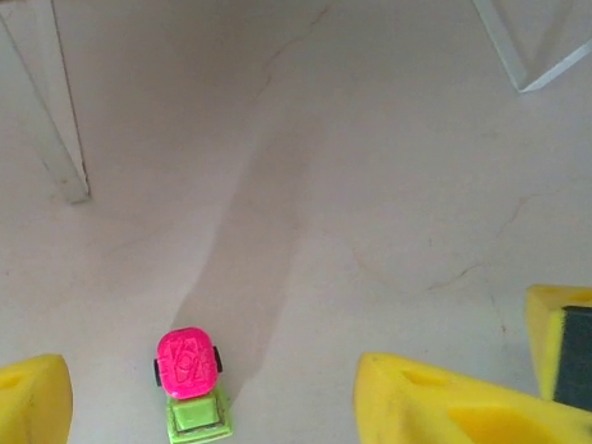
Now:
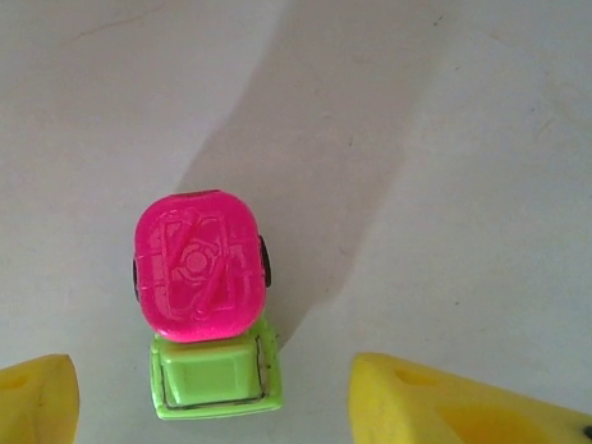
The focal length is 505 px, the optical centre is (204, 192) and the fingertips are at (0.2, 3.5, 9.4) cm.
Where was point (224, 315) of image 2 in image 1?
[200, 384]
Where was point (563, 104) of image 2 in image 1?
[363, 263]
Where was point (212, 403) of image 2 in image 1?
[199, 427]
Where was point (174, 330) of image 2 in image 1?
[178, 392]
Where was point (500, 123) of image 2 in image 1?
[332, 276]
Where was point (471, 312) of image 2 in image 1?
[327, 377]
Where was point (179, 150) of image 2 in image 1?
[170, 306]
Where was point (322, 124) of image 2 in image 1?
[242, 285]
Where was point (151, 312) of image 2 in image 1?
[167, 385]
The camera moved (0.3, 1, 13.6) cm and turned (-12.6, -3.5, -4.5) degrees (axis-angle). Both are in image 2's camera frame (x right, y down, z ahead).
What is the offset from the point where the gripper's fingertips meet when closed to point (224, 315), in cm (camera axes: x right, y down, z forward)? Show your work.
In image 1: (200, 384)
Lens distortion: small
Corrected for the turn = (200, 384) rotated by (12.6, 3.5, 4.5) degrees = (220, 265)
Parallax in y = 265 - 315 = -50 px
Pixels from centre = 265 - 192 = 73 px
Depth = (focal length * move down - pixels from centre * move ahead) / parallax = (505 * 1 - 73 * 13.6) / (-50) = (505 - 992.8) / (-50) = -487.8 / (-50) = 9.8 cm
Right of the camera = (x - centre x) * depth / focal length = (224 - 204) * 9.8 / 505 = 0.4 cm
Down from the camera = (y - centre y) * depth / focal length = (315 - 192) * 9.8 / 505 = 2.4 cm
From the fingertips = (right, down, depth) - fingertips = (0.4, 2.4, 9.8) - (0.2, 3.5, 9.4) = (0.2, -1.1, 0.4) cm
Between the fingers? maybe
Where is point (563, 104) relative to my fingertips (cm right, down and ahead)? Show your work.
In image 1: (363, 263)
Lens distortion: small
Corrected for the turn = (363, 263) rotated by (12.6, 3.5, 4.5) degrees = (394, 165)
Parallax in x = 394 - 563 = -169 px
Pixels from centre = 394 - 204 = 190 px
Depth = (focal length * move right - pixels from centre * move ahead) / parallax = (505 * 0.3 - 190 * 13.6) / (-169) = (151.5 - 2584) / (-169) = -2432.5 / (-169) = 14.4 cm
Right of the camera: about 10.4 cm
Down from the camera: about -2.6 cm
From the fingertips = (right, down, depth) - fingertips = (10.4, -2.6, 14.4) - (0.2, 3.5, 9.4) = (10.2, -6.1, 5.0) cm
Between the fingers? no
